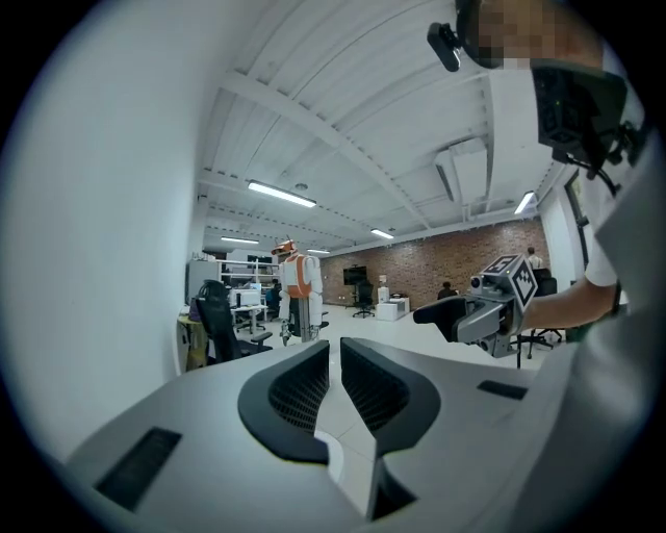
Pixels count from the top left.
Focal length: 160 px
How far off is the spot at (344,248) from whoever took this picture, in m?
6.009 metres
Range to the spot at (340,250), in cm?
610.4 centimetres
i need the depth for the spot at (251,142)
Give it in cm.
162.4 centimetres
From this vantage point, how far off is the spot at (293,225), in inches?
184.2 inches
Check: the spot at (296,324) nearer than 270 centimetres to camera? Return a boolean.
true
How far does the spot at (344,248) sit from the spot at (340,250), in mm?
198 millimetres
